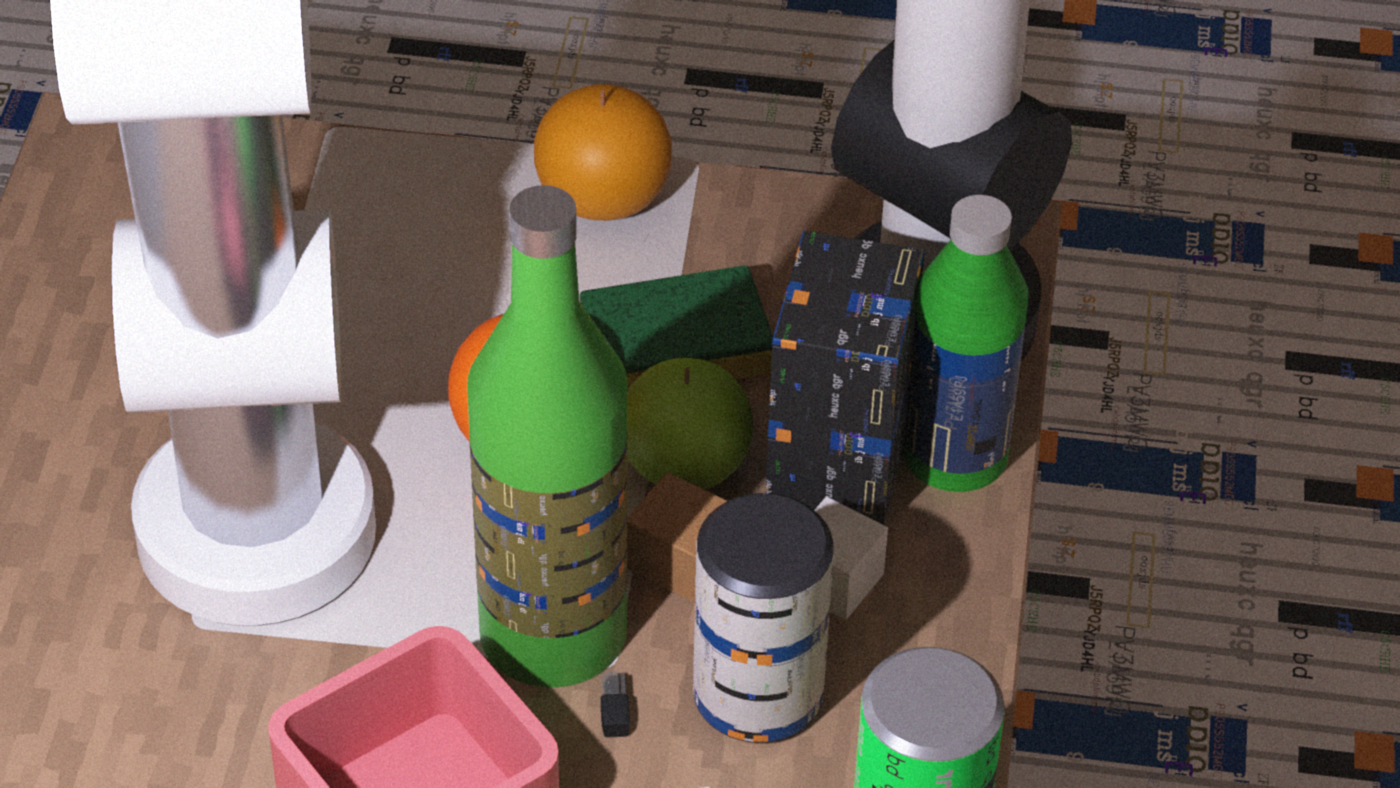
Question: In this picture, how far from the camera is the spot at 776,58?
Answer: 315 centimeters.

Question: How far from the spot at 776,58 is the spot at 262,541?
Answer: 151 centimeters.

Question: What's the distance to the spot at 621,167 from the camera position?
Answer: 189 centimeters.

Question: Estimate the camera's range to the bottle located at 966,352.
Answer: 172 centimeters.

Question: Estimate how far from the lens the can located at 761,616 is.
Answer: 161 centimeters.

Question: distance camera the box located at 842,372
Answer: 170 centimeters.

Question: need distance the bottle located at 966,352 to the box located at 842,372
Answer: 7 centimeters.

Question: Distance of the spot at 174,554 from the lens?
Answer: 172 centimeters.

